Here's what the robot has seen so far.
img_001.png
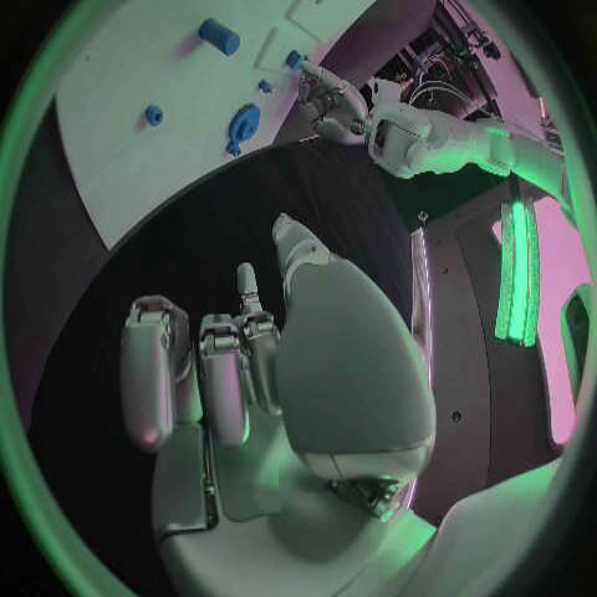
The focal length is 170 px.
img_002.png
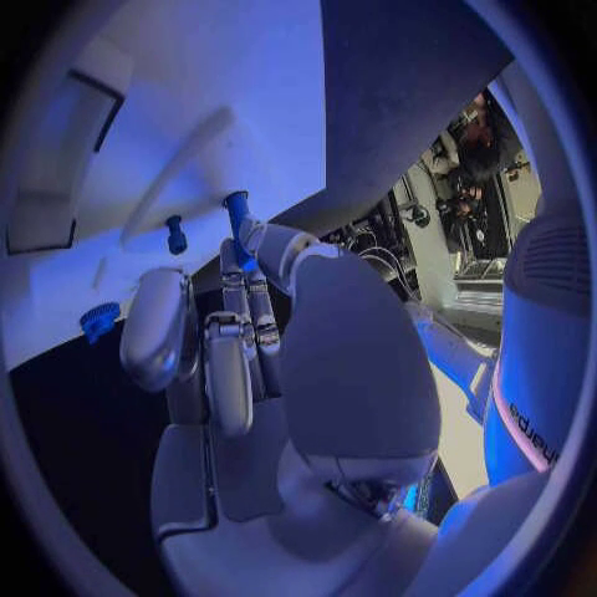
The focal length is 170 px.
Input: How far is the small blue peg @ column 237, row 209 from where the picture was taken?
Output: 11.1 cm
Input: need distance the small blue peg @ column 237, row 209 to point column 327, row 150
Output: 9.2 cm
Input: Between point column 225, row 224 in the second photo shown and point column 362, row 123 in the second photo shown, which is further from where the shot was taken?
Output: point column 225, row 224 in the second photo shown
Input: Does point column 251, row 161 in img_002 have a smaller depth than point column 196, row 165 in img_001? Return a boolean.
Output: true
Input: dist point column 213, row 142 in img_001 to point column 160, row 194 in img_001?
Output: 10.0 cm
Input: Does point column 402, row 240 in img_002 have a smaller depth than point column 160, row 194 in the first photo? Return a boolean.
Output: false
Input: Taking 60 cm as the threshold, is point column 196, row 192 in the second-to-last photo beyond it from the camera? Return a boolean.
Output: false
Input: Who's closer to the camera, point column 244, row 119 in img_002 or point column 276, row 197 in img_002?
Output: point column 244, row 119 in img_002
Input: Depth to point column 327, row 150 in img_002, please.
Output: 12.6 cm
